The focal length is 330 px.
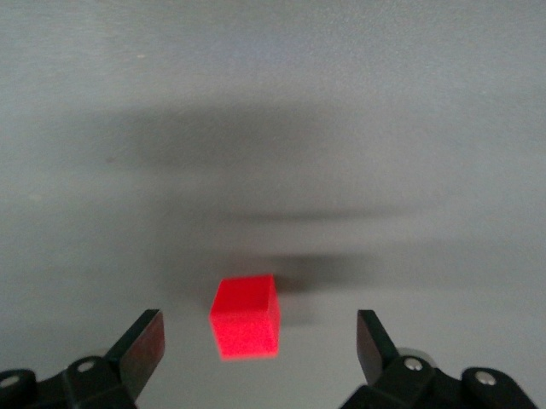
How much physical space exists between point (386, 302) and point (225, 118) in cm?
15.8

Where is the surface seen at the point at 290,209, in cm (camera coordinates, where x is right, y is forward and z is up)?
(0.9, 19.9, -0.2)

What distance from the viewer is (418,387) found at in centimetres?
9.3

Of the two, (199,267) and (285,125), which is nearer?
(285,125)

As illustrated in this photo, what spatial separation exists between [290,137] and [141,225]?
0.109 meters

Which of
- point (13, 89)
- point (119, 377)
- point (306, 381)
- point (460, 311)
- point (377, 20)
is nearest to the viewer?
point (119, 377)

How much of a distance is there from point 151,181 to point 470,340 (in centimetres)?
24.0

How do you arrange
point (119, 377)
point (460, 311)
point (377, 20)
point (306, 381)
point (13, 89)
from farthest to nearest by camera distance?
1. point (306, 381)
2. point (460, 311)
3. point (13, 89)
4. point (377, 20)
5. point (119, 377)

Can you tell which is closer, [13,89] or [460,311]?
[13,89]

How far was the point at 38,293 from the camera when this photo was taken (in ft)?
0.761

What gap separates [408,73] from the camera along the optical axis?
6.60 inches

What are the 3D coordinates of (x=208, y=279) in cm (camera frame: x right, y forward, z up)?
(-4.5, 22.1, -4.9)

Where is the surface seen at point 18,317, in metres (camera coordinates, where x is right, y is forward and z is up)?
(-0.189, 0.241, -0.082)

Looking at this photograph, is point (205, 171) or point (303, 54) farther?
point (205, 171)

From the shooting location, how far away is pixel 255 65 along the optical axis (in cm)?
17.0

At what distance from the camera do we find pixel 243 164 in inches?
7.48

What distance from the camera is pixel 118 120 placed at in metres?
0.184

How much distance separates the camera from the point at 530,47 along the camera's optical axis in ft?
0.527

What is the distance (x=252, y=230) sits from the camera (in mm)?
206

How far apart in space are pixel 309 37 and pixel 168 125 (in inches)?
3.47

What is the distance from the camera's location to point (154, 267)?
219 millimetres

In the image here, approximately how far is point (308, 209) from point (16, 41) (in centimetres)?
18.0

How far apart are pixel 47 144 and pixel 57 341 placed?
15.4 centimetres
